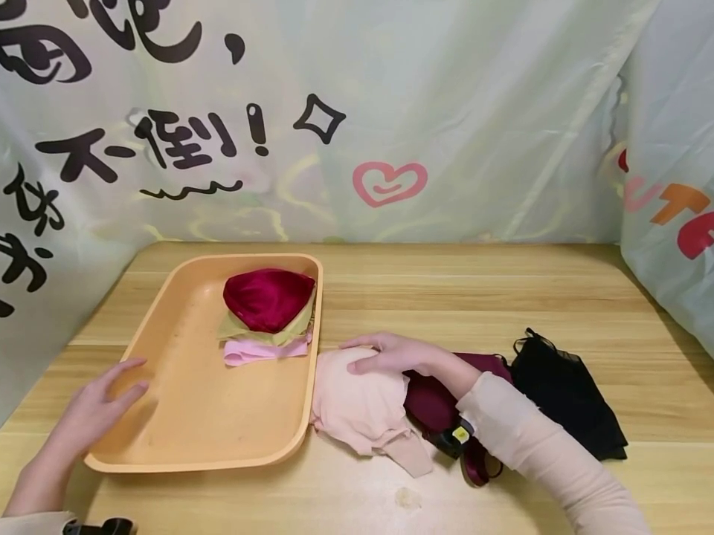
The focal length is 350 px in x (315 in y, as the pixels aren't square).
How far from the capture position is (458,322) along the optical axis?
22.10 inches

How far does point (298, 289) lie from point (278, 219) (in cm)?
19.0

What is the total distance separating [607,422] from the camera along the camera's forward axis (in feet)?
1.36

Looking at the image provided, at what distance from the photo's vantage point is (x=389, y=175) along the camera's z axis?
0.56 metres

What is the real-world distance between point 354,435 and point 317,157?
430mm

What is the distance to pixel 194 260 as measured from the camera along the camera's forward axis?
1.998ft

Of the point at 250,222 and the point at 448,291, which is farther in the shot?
the point at 250,222

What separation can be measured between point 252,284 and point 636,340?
59.8 centimetres

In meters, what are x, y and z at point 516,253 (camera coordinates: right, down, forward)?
(0.325, -0.032, 0.690)

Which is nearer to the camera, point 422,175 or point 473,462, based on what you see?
point 473,462

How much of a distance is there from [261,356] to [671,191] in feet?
2.18

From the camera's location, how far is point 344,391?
16.58 inches

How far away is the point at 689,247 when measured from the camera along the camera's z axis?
49.2 cm

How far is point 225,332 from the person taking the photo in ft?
1.76

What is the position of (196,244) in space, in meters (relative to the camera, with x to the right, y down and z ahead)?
(-0.341, -0.055, 0.764)

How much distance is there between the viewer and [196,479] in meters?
0.42

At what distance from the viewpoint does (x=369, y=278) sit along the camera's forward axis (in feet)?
2.14

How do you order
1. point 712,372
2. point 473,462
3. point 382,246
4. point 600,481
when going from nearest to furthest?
point 600,481
point 473,462
point 712,372
point 382,246

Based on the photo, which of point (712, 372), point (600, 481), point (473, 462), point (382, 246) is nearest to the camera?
point (600, 481)

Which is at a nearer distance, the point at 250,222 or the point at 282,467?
the point at 282,467

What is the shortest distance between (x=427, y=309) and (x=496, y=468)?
26.5 cm

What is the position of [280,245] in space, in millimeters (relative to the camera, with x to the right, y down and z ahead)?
(-158, -51, 735)

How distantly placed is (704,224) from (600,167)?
0.551ft
